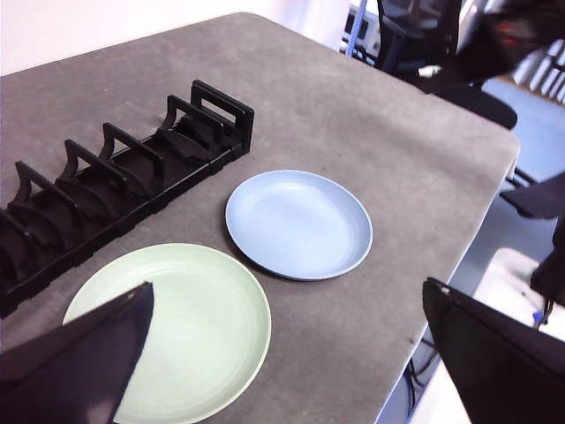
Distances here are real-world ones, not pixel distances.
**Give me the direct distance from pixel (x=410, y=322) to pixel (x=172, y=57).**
706 millimeters or so.

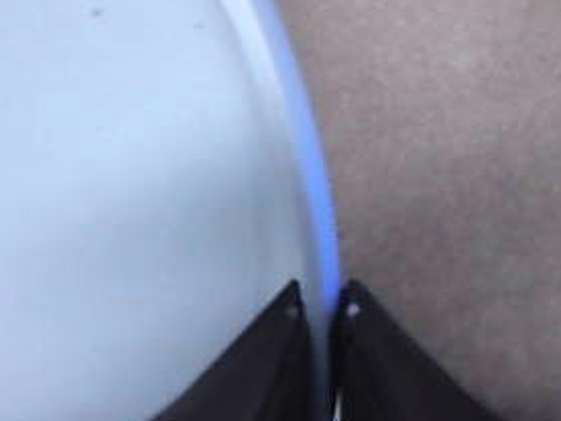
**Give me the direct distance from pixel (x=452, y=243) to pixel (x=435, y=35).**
73 millimeters or so.

